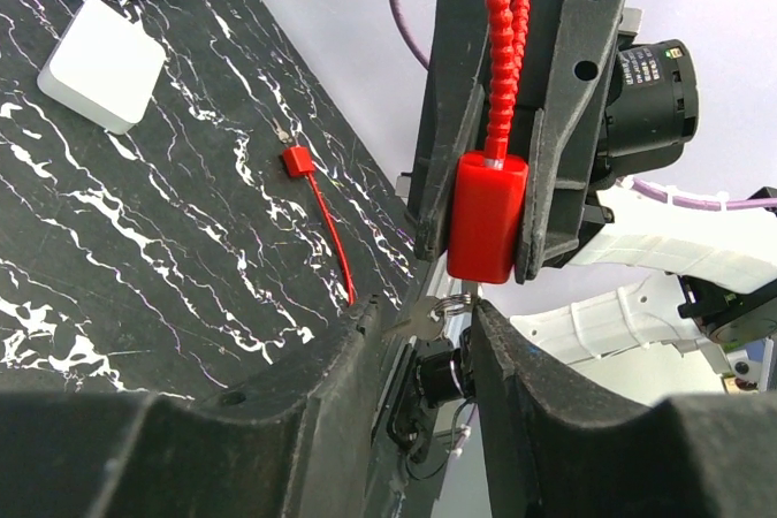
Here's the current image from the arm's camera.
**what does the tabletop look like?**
it's a black marble-look surface with white veins running through it.

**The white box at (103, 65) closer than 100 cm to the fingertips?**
Yes

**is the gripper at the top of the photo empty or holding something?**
it's holding a red block-shaped thing between its jaws.

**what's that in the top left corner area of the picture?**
a white box with rounded corners

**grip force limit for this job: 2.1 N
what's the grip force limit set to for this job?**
the grip force limit is 2.1 N.

